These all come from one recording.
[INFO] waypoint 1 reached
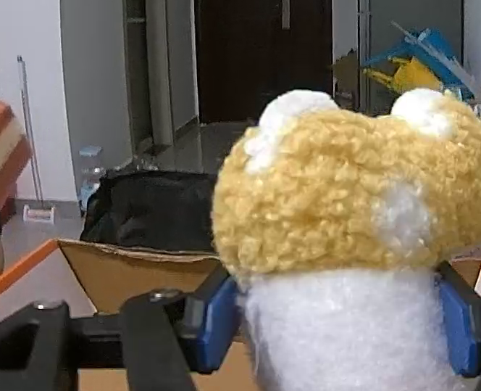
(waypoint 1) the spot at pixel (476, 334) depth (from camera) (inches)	3.6
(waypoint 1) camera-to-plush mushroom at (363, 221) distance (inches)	4.5
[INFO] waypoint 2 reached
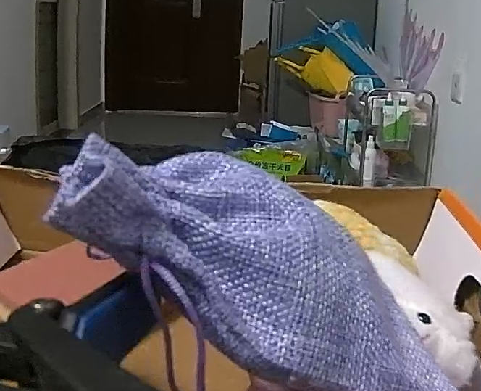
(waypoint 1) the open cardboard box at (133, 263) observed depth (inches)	15.7
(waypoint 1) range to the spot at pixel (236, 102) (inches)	183.2
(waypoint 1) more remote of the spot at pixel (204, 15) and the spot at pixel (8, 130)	spot at pixel (204, 15)
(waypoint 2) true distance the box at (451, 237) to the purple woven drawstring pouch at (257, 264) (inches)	8.7
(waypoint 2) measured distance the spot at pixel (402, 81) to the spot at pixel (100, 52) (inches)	120.6
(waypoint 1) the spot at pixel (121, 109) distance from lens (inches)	128.7
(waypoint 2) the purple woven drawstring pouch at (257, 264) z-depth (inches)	4.5
